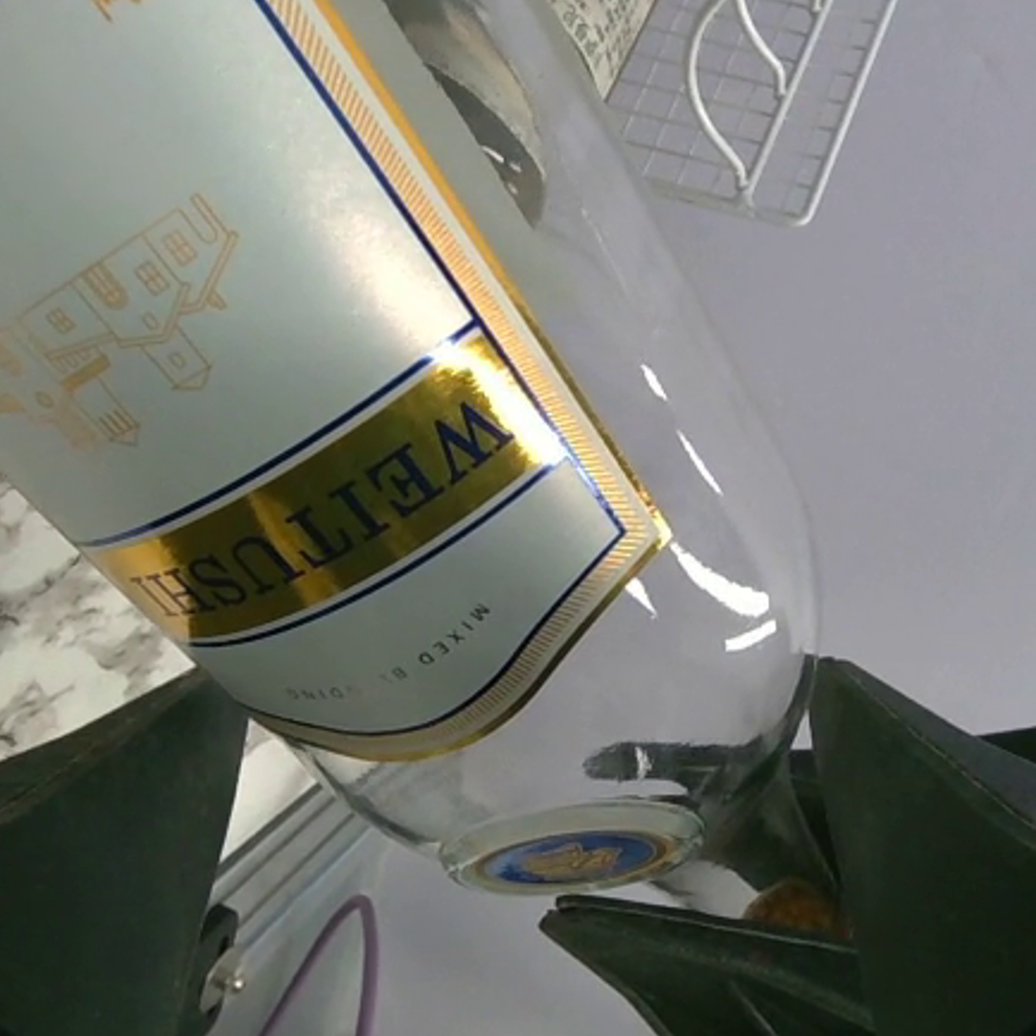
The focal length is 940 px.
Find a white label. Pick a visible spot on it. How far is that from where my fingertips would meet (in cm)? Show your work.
Where the fingertips would meet: at (526, 677), depth ≈ 14.9 cm
White label: at (139, 225), depth ≈ 7.6 cm
Ahead = object depth - fingertip depth = 7.6 - 14.9 = -7.3 cm
Right of the fingertips ≈ -2.8 cm
Down from the fingertips ≈ -4.6 cm
Distance = sqrt(ahead^2 + right^2 + down^2) = sqrt((-7.3)^2 + (-2.8)^2 + (-4.6)^2) = 9.1 cm
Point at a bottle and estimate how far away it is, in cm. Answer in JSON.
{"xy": [414, 449], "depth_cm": 9.0}
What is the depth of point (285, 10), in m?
0.076
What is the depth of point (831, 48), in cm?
45.3
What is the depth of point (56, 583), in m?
0.250
